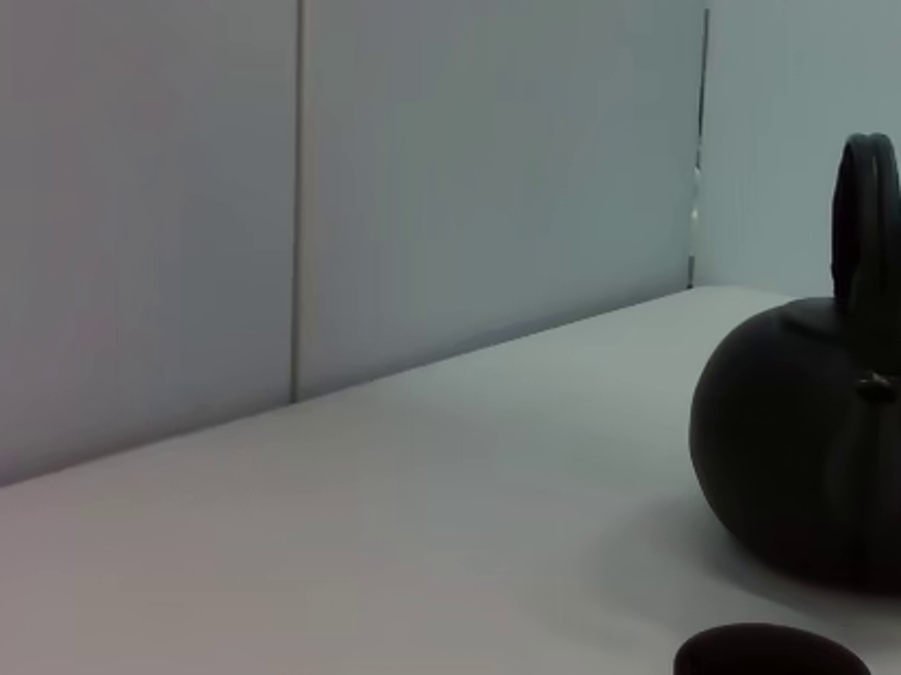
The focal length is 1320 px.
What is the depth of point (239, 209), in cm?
60.5
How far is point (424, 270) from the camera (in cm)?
72.1
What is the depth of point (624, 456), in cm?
59.1
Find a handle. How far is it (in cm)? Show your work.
Pixel: (871, 228)
Endpoints: (865, 137), (871, 371)
Apparent size = √((871 - 865)² + (371 - 137)²) = 234 px
Real size ≈ 8.1 cm
Depth = focal length × real size / apparent size = 1320 × 8.1 / 234 = 45.7 cm
